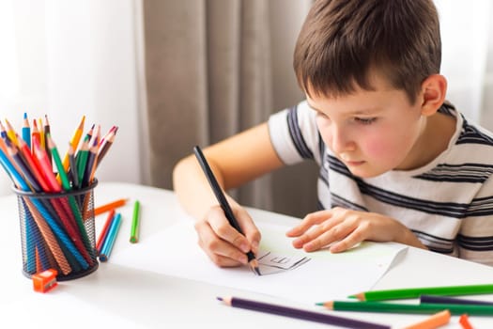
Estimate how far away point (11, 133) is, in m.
0.609
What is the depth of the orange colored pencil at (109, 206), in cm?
88.5
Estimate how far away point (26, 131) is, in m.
0.647
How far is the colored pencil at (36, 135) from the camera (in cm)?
61.9
